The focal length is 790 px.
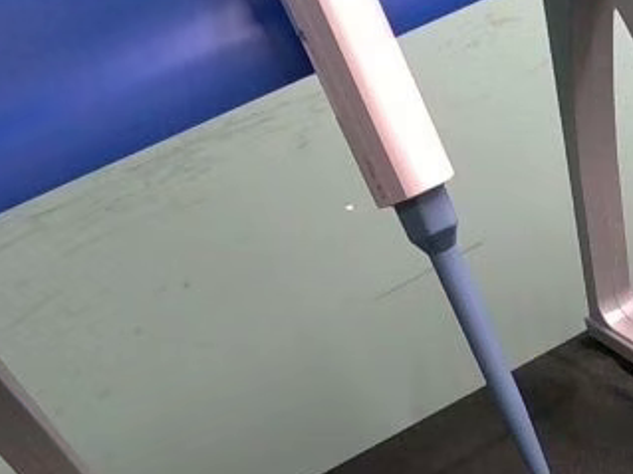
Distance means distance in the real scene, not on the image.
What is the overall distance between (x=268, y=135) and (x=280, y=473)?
327mm

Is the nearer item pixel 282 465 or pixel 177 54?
pixel 177 54

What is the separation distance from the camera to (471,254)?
0.761m

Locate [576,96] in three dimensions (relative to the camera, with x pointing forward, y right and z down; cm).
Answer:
(34.4, 11.5, -6.2)

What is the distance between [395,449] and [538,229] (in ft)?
1.393

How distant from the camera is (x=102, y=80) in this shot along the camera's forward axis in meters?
0.247

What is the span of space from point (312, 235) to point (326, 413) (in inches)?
7.12

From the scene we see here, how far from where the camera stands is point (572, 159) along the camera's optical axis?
1.204 feet

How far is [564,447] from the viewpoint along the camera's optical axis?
0.357 m

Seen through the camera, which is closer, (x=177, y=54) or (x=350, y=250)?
(x=177, y=54)

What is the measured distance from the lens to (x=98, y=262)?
2.200 ft

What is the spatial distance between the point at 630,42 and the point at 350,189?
30.9cm

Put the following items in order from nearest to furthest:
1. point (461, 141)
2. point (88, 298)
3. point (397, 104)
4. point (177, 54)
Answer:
point (397, 104)
point (177, 54)
point (88, 298)
point (461, 141)

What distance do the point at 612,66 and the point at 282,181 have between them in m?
0.390

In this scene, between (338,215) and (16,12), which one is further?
(338,215)

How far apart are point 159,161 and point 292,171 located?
113mm

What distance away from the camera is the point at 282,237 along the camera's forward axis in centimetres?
70.7

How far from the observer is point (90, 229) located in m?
0.663

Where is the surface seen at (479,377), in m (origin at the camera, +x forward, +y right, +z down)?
(0.793, 0.169, 0.146)

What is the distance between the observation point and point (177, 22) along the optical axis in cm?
24.8

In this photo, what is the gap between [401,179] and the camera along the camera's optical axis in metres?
0.226

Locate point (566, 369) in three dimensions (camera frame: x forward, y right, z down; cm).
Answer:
(40.9, 13.5, 7.2)

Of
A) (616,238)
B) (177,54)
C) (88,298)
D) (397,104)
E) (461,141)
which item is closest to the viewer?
(397,104)
